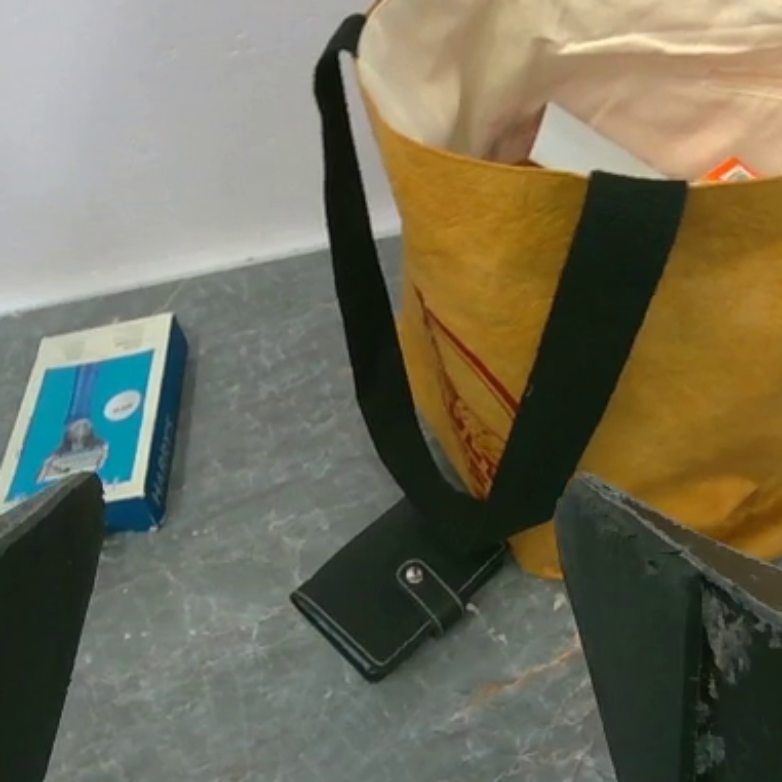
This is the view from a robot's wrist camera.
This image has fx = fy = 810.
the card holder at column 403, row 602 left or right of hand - right
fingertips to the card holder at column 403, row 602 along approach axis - 10.8 cm
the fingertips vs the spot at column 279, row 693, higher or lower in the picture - higher
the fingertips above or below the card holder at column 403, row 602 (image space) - above
